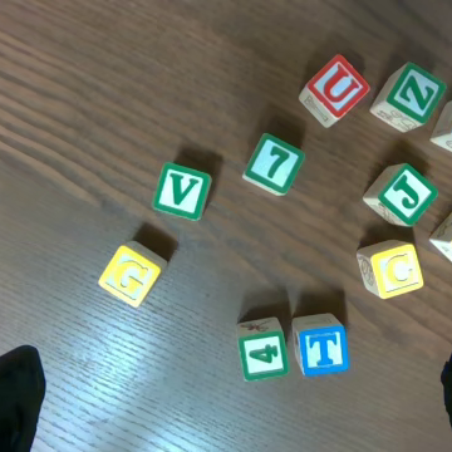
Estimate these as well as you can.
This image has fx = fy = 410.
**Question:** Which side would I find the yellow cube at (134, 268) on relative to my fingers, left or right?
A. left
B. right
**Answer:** A

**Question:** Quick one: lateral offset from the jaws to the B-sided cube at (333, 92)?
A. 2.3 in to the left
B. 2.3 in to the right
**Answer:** B

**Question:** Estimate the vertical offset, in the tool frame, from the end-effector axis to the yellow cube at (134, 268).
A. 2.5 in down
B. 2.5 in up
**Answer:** A

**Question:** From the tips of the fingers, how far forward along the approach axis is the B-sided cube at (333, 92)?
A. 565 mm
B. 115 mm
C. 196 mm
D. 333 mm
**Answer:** C

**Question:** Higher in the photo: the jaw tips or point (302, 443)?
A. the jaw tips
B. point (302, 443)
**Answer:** A

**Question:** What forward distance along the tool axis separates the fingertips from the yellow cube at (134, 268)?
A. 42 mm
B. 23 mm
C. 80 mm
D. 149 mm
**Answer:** D

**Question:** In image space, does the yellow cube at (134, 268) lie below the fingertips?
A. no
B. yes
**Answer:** A

